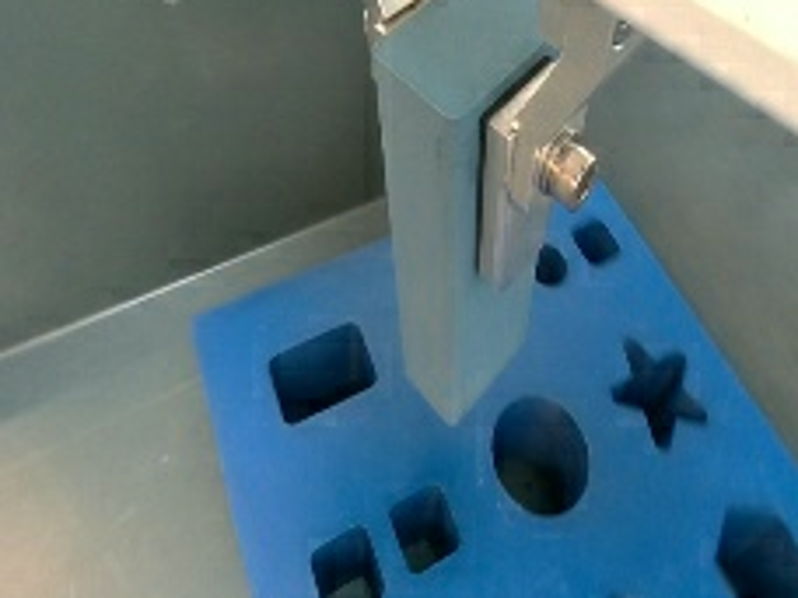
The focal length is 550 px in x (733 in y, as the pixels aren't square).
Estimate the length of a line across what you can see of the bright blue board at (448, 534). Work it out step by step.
Real span: about 23.5 cm
Edges: (251, 579), (790, 458)
Span in the image = sqrt((790 - 251)^2 + (579 - 458)^2) = 552 px
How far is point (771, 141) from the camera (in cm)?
30.1
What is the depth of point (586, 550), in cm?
21.8
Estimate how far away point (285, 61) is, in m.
0.30
